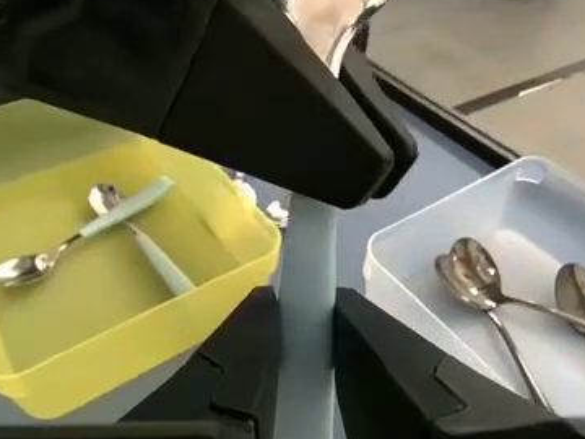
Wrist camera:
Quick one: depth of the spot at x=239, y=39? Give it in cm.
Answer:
Roughly 8.3 centimetres.
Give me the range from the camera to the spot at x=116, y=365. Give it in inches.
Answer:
Its depth is about 11.9 inches.
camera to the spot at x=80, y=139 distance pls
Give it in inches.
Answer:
I'd say 19.0 inches.
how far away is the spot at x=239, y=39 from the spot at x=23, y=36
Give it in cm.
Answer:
I get 4.1 centimetres.
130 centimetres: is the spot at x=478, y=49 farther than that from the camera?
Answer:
Yep
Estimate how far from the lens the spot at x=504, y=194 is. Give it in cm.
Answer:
Somewhere near 42.4 centimetres.
